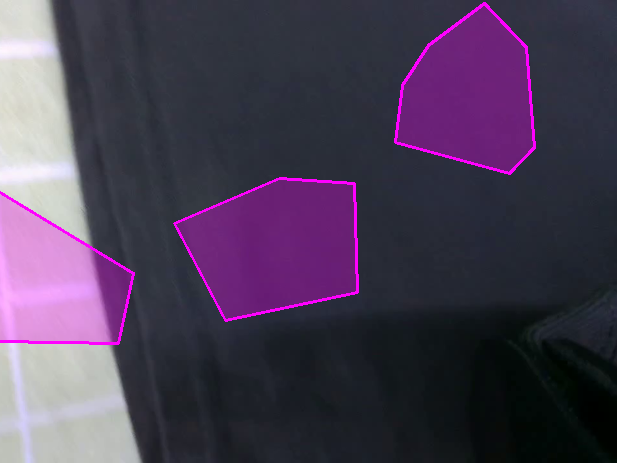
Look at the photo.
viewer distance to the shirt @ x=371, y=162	22.9 centimetres
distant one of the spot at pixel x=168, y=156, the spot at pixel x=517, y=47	the spot at pixel x=517, y=47
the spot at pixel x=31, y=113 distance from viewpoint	19.2 centimetres
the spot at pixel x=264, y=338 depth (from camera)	21.6 centimetres
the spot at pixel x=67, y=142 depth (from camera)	19.6 centimetres
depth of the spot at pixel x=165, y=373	20.6 centimetres
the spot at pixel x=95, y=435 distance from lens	20.0 centimetres
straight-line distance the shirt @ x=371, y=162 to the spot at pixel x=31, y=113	12.2 centimetres
